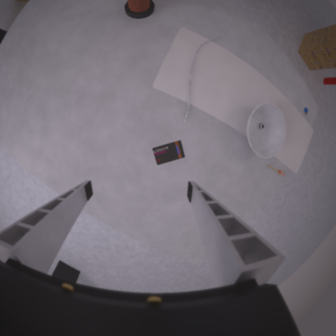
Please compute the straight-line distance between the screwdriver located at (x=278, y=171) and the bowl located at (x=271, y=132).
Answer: approx. 16.6 centimeters
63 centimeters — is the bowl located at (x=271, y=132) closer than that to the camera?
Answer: yes
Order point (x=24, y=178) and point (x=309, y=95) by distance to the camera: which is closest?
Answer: point (x=309, y=95)
